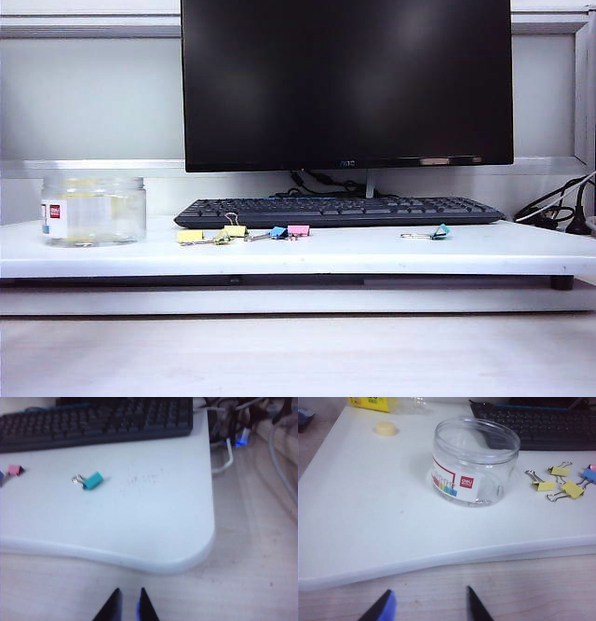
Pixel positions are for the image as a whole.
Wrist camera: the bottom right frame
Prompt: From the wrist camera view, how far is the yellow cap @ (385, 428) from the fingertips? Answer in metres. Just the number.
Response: 0.328

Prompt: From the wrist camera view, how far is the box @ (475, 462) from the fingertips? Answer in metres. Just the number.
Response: 0.148

